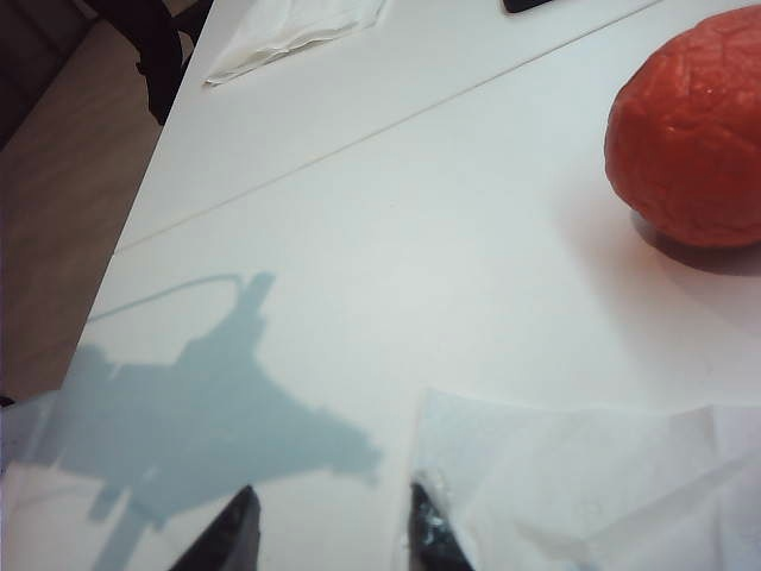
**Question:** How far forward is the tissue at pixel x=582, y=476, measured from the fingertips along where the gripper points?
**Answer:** Something like 50 millimetres.

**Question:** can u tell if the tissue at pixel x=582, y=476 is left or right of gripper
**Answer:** Right for the tissue at pixel x=582, y=476.

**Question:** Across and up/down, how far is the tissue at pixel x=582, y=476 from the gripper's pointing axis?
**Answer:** Move 67 millimetres right and 56 millimetres down.

